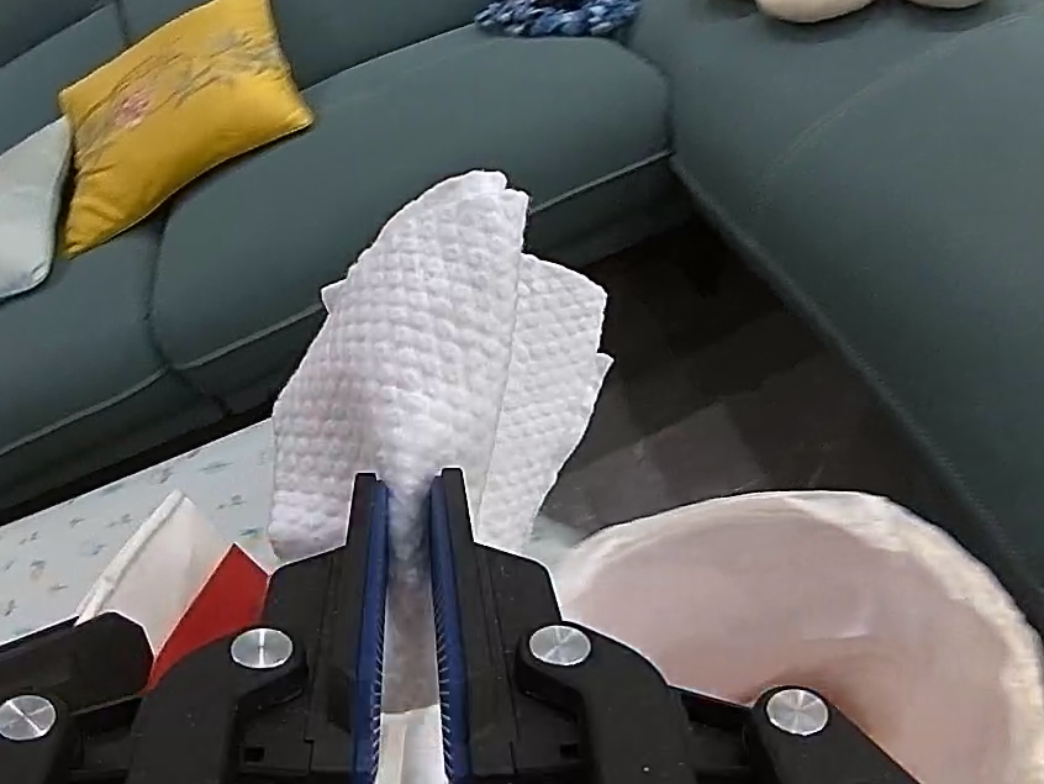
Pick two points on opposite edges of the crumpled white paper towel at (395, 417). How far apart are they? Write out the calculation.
Real span: about 5.2 cm
Endpoints: (298, 368), (547, 494)
Span in the image = sqrt((547 - 298)^2 + (494 - 368)^2) = 279 px
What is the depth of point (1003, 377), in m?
0.398
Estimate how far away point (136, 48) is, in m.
1.205
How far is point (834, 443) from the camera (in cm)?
82.0
